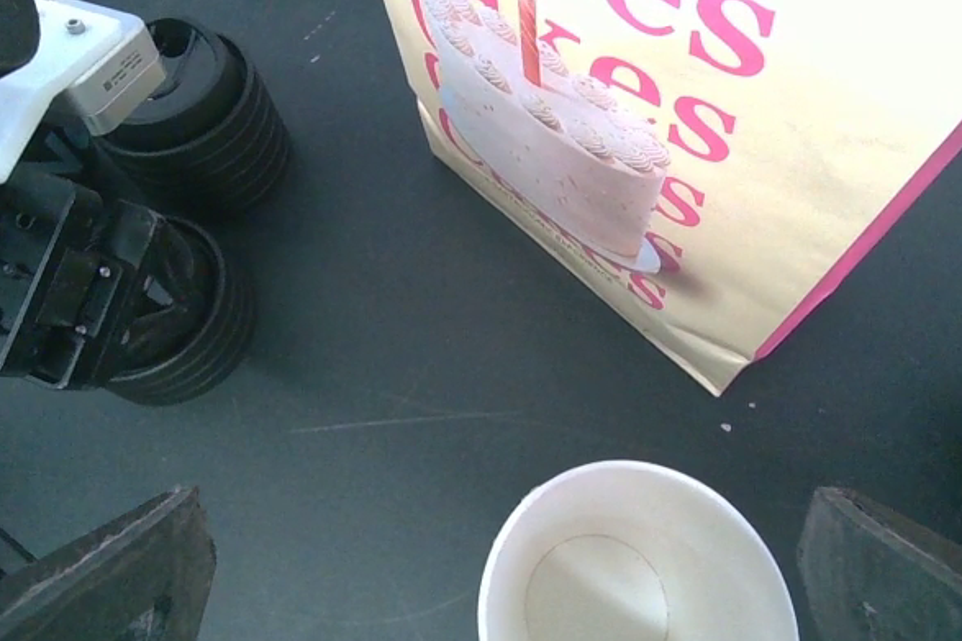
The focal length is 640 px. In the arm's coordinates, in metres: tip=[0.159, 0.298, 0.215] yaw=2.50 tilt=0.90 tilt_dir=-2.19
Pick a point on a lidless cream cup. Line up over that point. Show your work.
Lidless cream cup: pixel (639, 599)
Spot straight below the gripper: (516, 571)
Error right in the picture ~ 0.052 m
Error up in the picture ~ -0.007 m
Picture right, in the arm's axes = (cos(yaw), sin(yaw)) = (cos(2.50), sin(2.50)) = (-0.801, 0.598)
Picture up, in the arm's axes = (-sin(yaw), cos(yaw)) = (-0.598, -0.801)
Move = error right * picture right + error up * picture up = 0.052 * (-0.801, 0.598) + (-0.007) * (-0.598, -0.801) = (-0.037, 0.037) m
Goal = tip + move = (0.159, 0.298) + (-0.037, 0.037) = (0.122, 0.335) m
Distance to move = sqrt((-0.037)**2 + 0.037**2) = 0.052 m
Lined up to begin with (within 0.02 m)? 0.052 >= 0.02, so no
